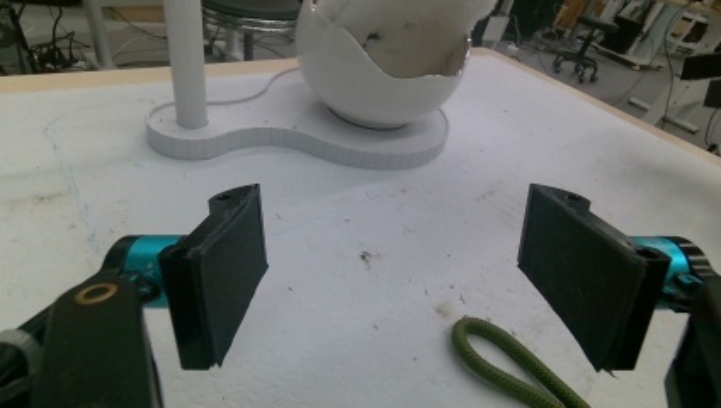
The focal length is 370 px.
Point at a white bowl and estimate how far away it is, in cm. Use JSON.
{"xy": [380, 101], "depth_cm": 26.2}
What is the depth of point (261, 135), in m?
0.271
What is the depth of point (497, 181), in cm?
31.1
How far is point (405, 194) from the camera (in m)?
0.267
